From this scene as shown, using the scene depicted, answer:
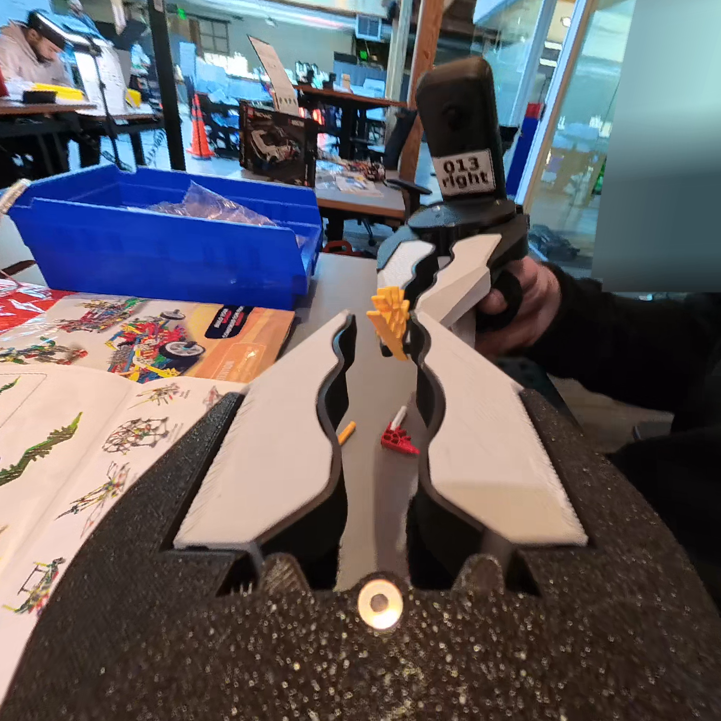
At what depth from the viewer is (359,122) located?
2.93 meters

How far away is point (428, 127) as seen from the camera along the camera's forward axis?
23.9cm

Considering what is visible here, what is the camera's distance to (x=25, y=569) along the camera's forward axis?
20.5cm

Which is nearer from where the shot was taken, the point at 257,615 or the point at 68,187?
the point at 257,615

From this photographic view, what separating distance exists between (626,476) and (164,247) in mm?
488

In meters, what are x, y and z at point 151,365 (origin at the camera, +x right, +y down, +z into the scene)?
(-0.180, 0.005, 0.353)

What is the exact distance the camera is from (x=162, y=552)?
0.06 m

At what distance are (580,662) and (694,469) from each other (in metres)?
0.30

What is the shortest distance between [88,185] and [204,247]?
0.772ft

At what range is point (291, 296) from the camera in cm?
45.2

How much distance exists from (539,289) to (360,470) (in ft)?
0.60

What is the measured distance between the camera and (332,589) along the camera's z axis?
214 millimetres

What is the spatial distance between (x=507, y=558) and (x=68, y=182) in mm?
607

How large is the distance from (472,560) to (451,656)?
15mm

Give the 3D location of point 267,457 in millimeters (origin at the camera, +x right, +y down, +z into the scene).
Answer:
(-18, 20, 79)

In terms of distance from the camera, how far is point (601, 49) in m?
3.48

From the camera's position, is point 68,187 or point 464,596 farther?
point 68,187

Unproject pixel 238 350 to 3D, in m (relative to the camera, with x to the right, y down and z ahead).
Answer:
(-0.109, -0.009, 0.363)

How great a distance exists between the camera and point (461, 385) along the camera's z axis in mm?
95

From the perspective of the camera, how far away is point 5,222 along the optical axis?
609 mm
